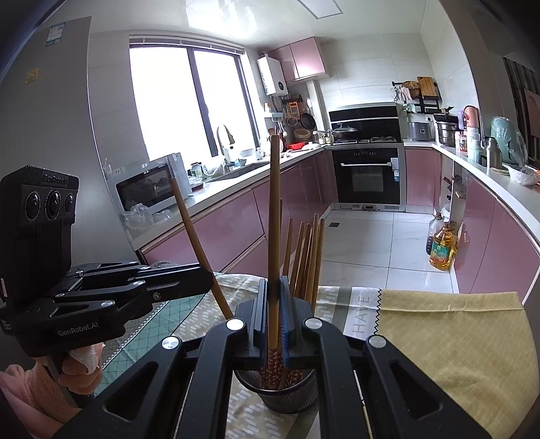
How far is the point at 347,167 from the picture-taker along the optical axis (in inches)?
81.86

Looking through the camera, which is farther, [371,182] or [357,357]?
[371,182]

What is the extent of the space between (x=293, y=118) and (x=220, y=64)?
117.6 cm

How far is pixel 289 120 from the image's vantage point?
2380 millimetres

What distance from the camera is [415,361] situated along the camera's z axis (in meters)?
0.181

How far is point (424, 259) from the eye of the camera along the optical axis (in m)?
1.271

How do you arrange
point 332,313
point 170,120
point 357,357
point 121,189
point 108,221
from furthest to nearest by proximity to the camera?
point 170,120
point 121,189
point 108,221
point 332,313
point 357,357

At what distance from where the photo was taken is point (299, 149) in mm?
2181

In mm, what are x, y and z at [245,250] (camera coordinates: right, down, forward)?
(-139, 93, 1151)

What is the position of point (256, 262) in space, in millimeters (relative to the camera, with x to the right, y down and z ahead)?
(-84, 169, 1227)

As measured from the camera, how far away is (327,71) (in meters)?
1.915

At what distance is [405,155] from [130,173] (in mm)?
2245

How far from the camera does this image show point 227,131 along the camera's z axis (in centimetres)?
135.7

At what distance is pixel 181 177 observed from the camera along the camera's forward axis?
95.2cm

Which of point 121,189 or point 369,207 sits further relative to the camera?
point 369,207

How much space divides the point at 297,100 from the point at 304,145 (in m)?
0.751

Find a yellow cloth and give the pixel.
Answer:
(449, 334)

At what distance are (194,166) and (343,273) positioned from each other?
4.463 ft
